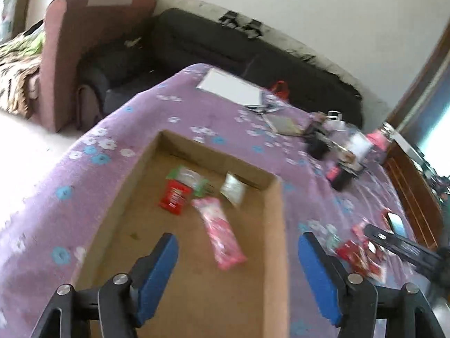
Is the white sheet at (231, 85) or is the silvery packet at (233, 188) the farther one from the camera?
white sheet

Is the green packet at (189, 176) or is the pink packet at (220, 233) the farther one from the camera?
green packet

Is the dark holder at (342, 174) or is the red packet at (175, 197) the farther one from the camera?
dark holder

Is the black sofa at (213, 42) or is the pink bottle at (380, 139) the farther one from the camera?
black sofa

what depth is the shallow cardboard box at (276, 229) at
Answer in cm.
29.0

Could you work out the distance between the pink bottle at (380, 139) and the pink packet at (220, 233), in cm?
66.5

